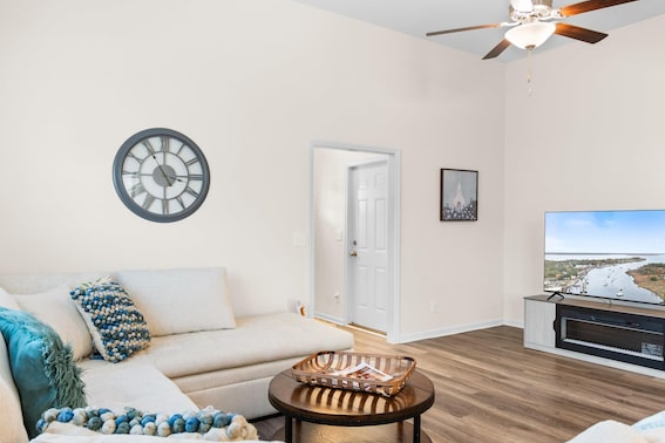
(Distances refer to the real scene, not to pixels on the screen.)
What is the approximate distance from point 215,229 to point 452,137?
285 centimetres

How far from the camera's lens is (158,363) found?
2651mm

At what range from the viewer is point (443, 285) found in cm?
527

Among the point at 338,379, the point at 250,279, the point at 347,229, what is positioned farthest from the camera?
the point at 347,229

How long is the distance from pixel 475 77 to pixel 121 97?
12.4ft

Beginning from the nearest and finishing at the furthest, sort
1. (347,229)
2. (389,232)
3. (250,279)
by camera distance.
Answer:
(250,279) < (389,232) < (347,229)

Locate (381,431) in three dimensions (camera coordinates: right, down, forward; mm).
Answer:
(273, 1161, 2652)

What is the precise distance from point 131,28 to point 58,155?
1066 millimetres

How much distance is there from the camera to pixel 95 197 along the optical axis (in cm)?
344

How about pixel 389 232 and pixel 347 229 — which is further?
pixel 347 229

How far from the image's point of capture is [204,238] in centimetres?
384

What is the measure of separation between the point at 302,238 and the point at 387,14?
87.2 inches

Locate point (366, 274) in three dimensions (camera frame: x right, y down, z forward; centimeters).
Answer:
(41, 64, 579)

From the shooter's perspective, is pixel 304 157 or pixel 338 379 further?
pixel 304 157

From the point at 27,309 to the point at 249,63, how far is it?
2495mm

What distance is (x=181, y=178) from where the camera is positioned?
148 inches

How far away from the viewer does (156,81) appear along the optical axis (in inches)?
144

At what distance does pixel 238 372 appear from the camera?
2.89 m

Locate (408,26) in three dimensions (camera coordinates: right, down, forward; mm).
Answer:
(749, -1909, 4729)

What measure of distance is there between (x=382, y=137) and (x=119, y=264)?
2.66 metres

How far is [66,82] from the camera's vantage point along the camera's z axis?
3.36m

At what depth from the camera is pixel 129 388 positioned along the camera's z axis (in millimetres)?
2199
